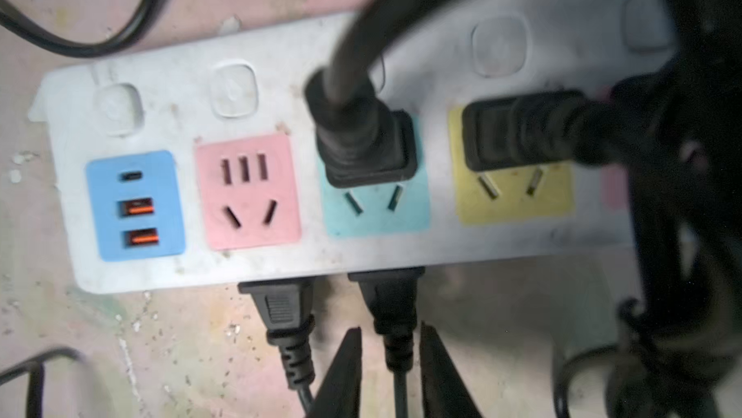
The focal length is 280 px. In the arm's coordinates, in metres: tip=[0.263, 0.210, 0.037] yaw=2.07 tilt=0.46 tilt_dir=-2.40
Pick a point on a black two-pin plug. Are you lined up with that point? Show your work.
Black two-pin plug: pixel (388, 292)
Going straight down, the gripper lands at: (385, 330)
Error right in the picture ≈ 0.001 m
Error up in the picture ≈ 0.013 m
Picture right, in the arm's axes = (cos(yaw), sin(yaw)) = (cos(2.07), sin(2.07)) = (-0.479, 0.878)
Picture up, in the arm's axes = (-sin(yaw), cos(yaw)) = (-0.878, -0.479)
Move = error right × picture right + error up × picture up = 0.001 × (-0.479, 0.878) + 0.013 × (-0.878, -0.479) = (-0.012, -0.005) m
Target = tip + move = (0.263, 0.210) + (-0.012, -0.005) = (0.251, 0.205) m
Length of the move = √((-0.012)² + (-0.005)²) = 0.013 m
Lined up (within 0.02 m)? 0.013 < 0.02, so yes
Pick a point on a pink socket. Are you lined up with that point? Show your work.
Pink socket: pixel (246, 191)
Going straight down, the gripper lands at: (385, 330)
Error right in the picture ≈ -0.045 m
Error up in the picture ≈ 0.046 m
Picture right, in the arm's axes = (cos(yaw), sin(yaw)) = (cos(2.07), sin(2.07)) = (-0.479, 0.878)
Picture up, in the arm's axes = (-sin(yaw), cos(yaw)) = (-0.878, -0.479)
Move = error right × picture right + error up × picture up = -0.045 × (-0.479, 0.878) + 0.046 × (-0.878, -0.479) = (-0.019, -0.062) m
Target = tip + move = (0.263, 0.210) + (-0.019, -0.062) = (0.244, 0.148) m
Length of the move = √((-0.019)² + (-0.062)²) = 0.065 m
Lined up (within 0.02 m)? 0.065 ≥ 0.02, so no
